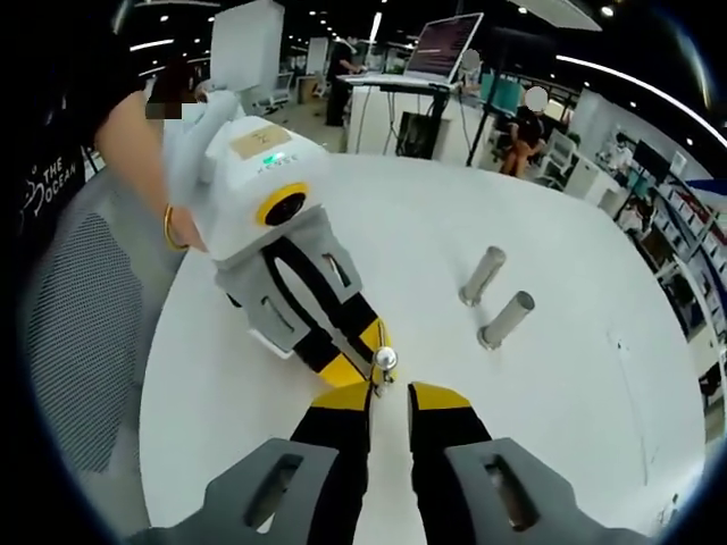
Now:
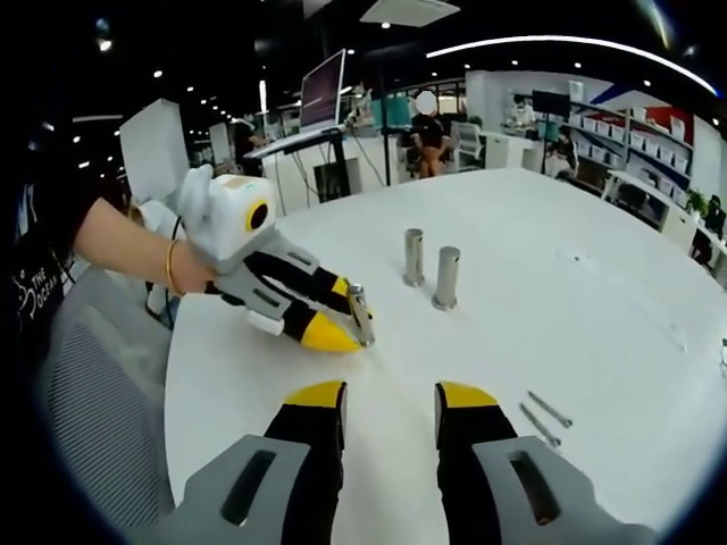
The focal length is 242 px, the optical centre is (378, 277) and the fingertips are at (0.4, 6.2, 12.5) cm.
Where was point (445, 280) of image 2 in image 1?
[504, 321]
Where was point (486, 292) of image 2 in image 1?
[532, 345]
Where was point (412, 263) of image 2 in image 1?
[478, 282]
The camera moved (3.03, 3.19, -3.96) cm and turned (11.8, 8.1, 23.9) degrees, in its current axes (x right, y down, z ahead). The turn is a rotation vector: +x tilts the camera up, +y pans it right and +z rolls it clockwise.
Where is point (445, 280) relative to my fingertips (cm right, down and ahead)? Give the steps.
Same point in image 1: (504, 321)
Lens distortion: large, but it mostly cancels out here
With the camera's turn undone = (504, 321) rotated by (-11.8, -8.1, -23.9) degrees = (484, 321)
Disparity in y = 321 - 280 = 41 px
Pixels from centre = 321 - 277 = 44 px
Depth = (focal length * move down - pixels from centre * move ahead) / disparity = (242 * 3.19 - 44 * (-3.96)) / 41 = (771.98 - (-174.24)) / 41 = 946.22 / 41 = 23.1 cm
Right of the camera ~ 6.6 cm
Down from the camera ~ 0.3 cm
Offset = (right, down, depth) - fingertips = (6.6, 0.3, 23.1) - (0.4, 6.2, 12.5) = (6.2, -5.9, 10.6) cm
Between the fingers? no
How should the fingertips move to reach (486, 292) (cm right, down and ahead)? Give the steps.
Same point in image 1: (532, 345)
Lens distortion: large, but it mostly cancels out here
With the camera's turn undone = (532, 345) rotated by (-11.8, -8.1, -23.9) degrees = (518, 331)
Disparity in y = 331 - 292 = 39 px
Pixels from centre = 331 - 277 = 54 px
Depth = (focal length * move down - pixels from centre * move ahead) / disparity = (242 * 3.19 - 54 * (-3.96)) / 39 = (771.98 - (-213.84)) / 39 = 985.82 / 39 = 25.3 cm
Right of the camera ~ 12.2 cm
Down from the camera ~ 1.7 cm
Offset = (right, down, depth) - fingertips = (12.2, 1.7, 25.3) - (0.4, 6.2, 12.5) = (11.8, -4.5, 12.8) cm
Between the fingers? no
